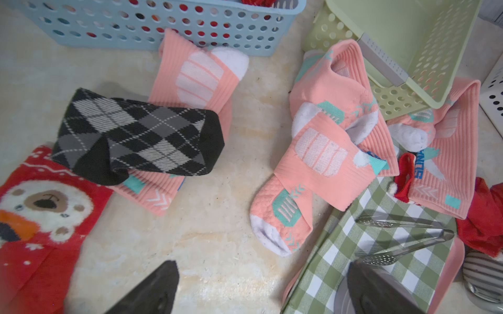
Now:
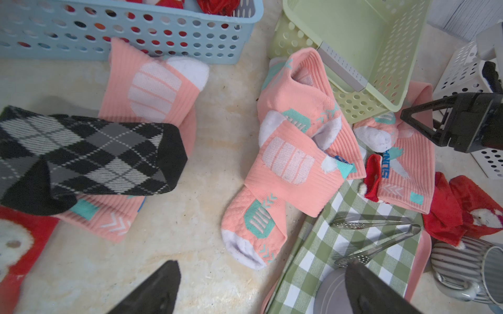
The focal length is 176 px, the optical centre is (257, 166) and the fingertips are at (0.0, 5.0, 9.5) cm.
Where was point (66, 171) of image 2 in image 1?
[122, 148]
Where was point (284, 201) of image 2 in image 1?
[312, 193]
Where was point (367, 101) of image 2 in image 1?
[405, 97]
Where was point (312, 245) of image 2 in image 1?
[337, 239]
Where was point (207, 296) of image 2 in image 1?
[233, 276]
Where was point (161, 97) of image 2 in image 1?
[204, 85]
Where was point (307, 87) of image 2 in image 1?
[346, 79]
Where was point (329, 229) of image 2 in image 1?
[355, 226]
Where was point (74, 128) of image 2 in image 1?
[130, 110]
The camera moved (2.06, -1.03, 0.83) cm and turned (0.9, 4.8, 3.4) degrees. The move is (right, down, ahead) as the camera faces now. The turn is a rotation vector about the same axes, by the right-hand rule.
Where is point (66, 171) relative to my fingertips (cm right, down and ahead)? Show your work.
In image 1: (122, 148)
Lens distortion: small
Without the rotation = (122, 148) rotated by (-0.9, -4.8, -3.4) degrees = (96, 159)
Shift in x = 96 − 66 = 30 px
Pixels from centre = 96 − 257 = -161 px
Depth = (focal length × move right − pixels from centre × move ahead) ÷ shift = (176 × 2.06 − (-161) × 0.83) ÷ 30 = (362.56 − (-133.63)) ÷ 30 = 496.19 ÷ 30 = 16.5 cm
Right of the camera = (x − centre x) × depth ÷ focal length = (66 − 257) × 16.5 ÷ 176 = -17.9 cm
Down from the camera = (y − centre y) × depth ÷ focal length = (171 − 166) × 16.5 ÷ 176 = 0.5 cm
From the fingertips = (right, down, depth) − fingertips = (-17.9, 0.5, 16.5) − (0.0, 5.0, 9.5) = (-17.9, -4.5, 7.0) cm
Is that point where the fingertips would close? no
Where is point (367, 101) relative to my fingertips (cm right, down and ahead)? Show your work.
In image 1: (405, 97)
Lens distortion: small
Without the rotation = (405, 97) rotated by (-0.9, -4.8, -3.4) degrees = (377, 97)
Shift in x = 377 − 367 = 10 px
Pixels from centre = 377 − 257 = 120 px
Depth = (focal length × move right − pixels from centre × move ahead) ÷ shift = (176 × 2.06 − 120 × 0.83) ÷ 10 = (362.56 − 99.6) ÷ 10 = 262.96 ÷ 10 = 26.3 cm
Right of the camera ≈ 16.4 cm
Down from the camera ≈ -9.1 cm
From the fingertips = (right, down, depth) − fingertips = (16.4, -9.1, 26.3) − (0.0, 5.0, 9.5) = (16.4, -14.1, 16.8) cm
Is that point where the fingertips would close? no
